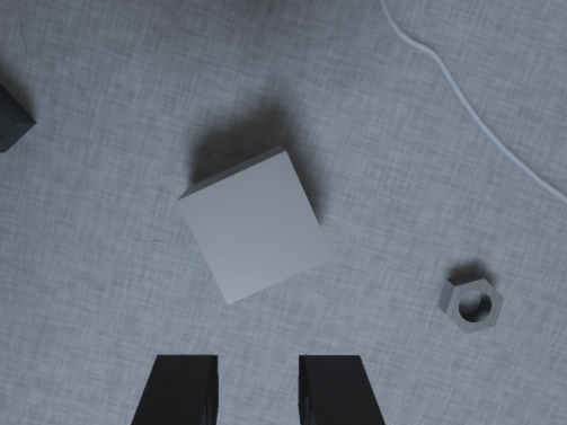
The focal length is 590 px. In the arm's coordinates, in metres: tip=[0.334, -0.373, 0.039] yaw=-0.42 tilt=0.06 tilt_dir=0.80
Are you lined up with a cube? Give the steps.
Cube: pixel (254, 224)
Going straight down, the gripper lands at: (253, 264)
Offset right in the image ≈ 0.000 m
Offset up in the image ≈ 0.017 m
Image right, in the arm's axes = (cos(yaw), sin(yaw)) = (cos(-0.42), sin(-0.42)) = (0.913, -0.408)
Image up, in the arm's axes = (-sin(yaw), cos(yaw)) = (0.408, 0.913)
Move = offset right × image right + offset up × image up = 0.000 × (0.913, -0.408) + 0.017 × (0.408, 0.913) = (0.007, 0.016) m
New position = tip + move = (0.334, -0.373) + (0.007, 0.016) = (0.341, -0.357) m
Length of the move = √(0.007² + 0.016²) = 0.017 m
Lined up (within 0.02 m)? 0.017 < 0.02, so yes
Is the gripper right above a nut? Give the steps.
Nut: pixel (483, 310)
Going straight down, the gripper lands at: (253, 264)
Offset right in the image ≈ 0.116 m
Offset up in the image ≈ -0.035 m
Image right, in the arm's axes = (cos(yaw), sin(yaw)) = (cos(-0.42), sin(-0.42)) = (0.913, -0.408)
Image up, in the arm's axes = (-sin(yaw), cos(yaw)) = (0.408, 0.913)
Move = offset right × image right + offset up × image up = 0.116 × (0.913, -0.408) + (-0.035) × (0.408, 0.913) = (0.092, -0.079) m
New position = tip + move = (0.334, -0.373) + (0.092, -0.079) = (0.426, -0.452) m
Length of the move = √(0.092² + (-0.079)²) = 0.121 m
Lined up (within 0.02 m)? 0.121 ≥ 0.02, so no
